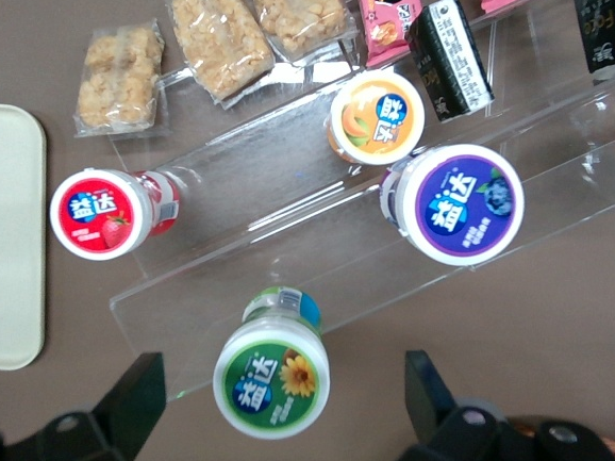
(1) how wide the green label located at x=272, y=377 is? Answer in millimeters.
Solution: 42 millimeters
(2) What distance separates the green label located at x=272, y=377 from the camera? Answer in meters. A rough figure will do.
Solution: 0.19 meters
